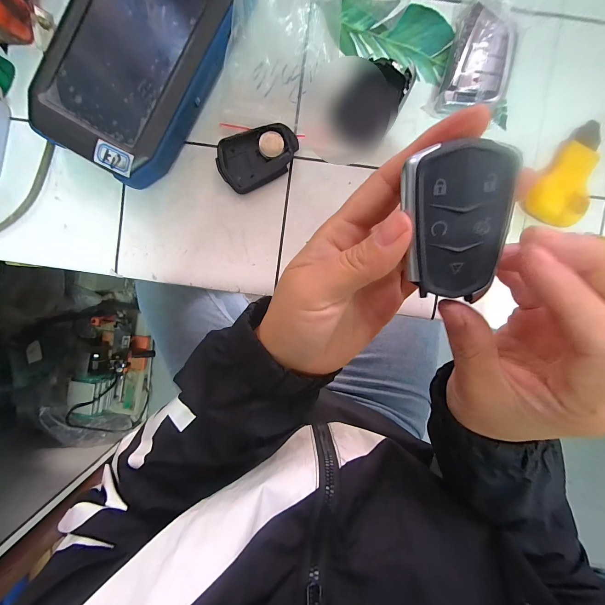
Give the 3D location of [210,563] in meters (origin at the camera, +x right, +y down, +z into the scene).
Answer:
(-0.047, 0.133, 0.139)

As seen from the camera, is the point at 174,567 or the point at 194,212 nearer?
the point at 174,567

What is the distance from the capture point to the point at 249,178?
0.636 feet

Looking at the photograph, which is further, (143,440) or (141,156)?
(143,440)

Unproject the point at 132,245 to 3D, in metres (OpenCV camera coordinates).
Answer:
(-0.127, -0.043, 0.203)

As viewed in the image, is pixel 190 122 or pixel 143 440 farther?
pixel 143 440

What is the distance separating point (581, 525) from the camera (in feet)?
3.455

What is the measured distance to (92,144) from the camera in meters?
0.172

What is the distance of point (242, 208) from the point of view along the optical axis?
203 millimetres

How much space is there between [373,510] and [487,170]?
0.687 ft

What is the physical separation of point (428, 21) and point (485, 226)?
0.192 meters

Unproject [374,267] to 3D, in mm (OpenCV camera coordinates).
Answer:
(29, -14, 111)

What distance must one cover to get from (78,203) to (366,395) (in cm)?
39.7

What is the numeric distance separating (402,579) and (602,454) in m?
1.426

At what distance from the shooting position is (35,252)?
0.201 meters

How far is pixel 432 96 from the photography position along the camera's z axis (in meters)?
0.195

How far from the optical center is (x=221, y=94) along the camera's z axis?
189 mm

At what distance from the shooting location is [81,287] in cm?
74.1

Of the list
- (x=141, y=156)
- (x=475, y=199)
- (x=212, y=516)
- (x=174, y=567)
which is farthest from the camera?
(x=141, y=156)

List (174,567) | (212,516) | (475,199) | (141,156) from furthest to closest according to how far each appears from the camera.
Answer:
(141,156) → (212,516) → (174,567) → (475,199)

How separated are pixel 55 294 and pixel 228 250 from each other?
717 millimetres

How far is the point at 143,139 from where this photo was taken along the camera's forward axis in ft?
0.574

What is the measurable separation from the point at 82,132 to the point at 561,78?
13.03 inches
